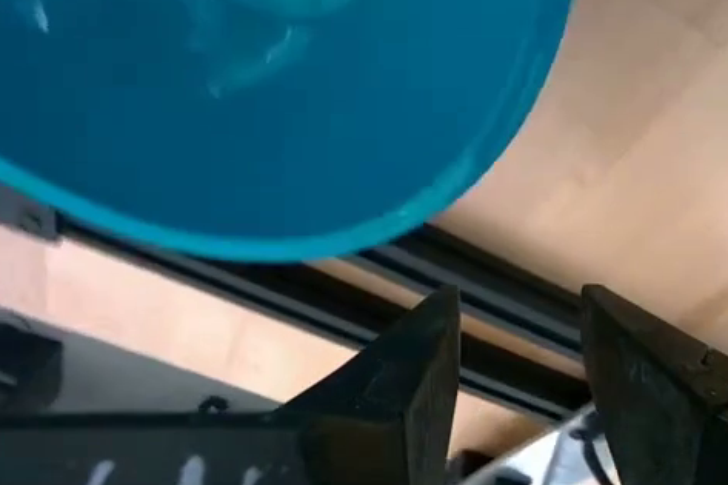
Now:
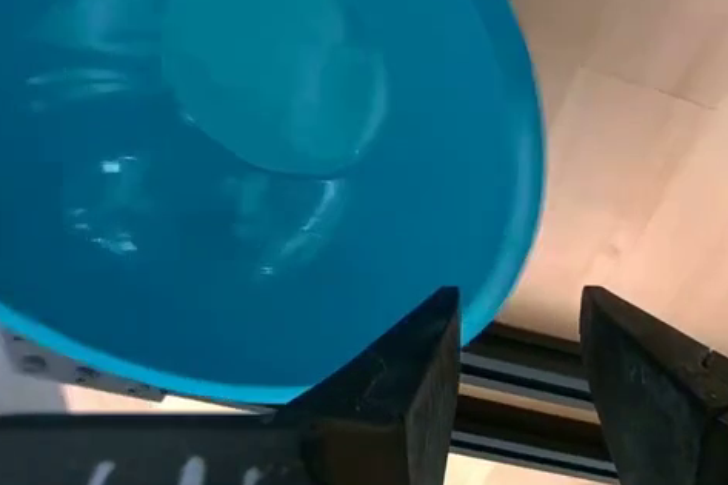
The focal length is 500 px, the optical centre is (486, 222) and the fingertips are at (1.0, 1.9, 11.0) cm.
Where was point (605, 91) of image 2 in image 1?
[623, 1]
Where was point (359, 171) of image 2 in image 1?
[328, 25]
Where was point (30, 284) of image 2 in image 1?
out of view
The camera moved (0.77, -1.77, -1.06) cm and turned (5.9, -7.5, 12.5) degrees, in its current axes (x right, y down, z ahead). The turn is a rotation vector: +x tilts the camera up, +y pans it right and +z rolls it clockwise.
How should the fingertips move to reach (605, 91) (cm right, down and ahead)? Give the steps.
Same point in image 1: (623, 1)
Lens distortion: small
With the camera's turn undone = (623, 1) rotated by (-5.9, 7.5, -12.5) degrees = (642, 22)
Disparity in y = 22 - 91 = -69 px
Pixels from centre = 22 - 222 = -200 px
Depth = (focal length × move down - pixels from centre × move ahead) / disparity = (500 × (-1.77) - (-200) × (-1.06)) / (-69) = (-885 - 212) / (-69) = -1097 / (-69) = 15.9 cm
Right of the camera = (x - centre x) × depth / focal length = (605 - 486) × 15.9 / 500 = 3.8 cm
Down from the camera = (y - centre y) × depth / focal length = (91 - 222) × 15.9 / 500 = -4.2 cm
Offset = (right, down, depth) - fingertips = (3.8, -4.2, 15.9) - (1.0, 1.9, 11.0) = (2.8, -6.1, 4.9) cm
Between the fingers? no
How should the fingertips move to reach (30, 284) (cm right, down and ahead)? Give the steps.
Same point in image 1: out of view, so can't triangulate
Depth ≈ 13.5 cm
Right of the camera ≈ -12.5 cm
Down from the camera ≈ 1.7 cm
Offset = (right, down, depth) - fingertips = (-12.5, 1.7, 13.5) - (1.0, 1.9, 11.0) = (-13.5, -0.2, 2.5) cm
Between the fingers? no
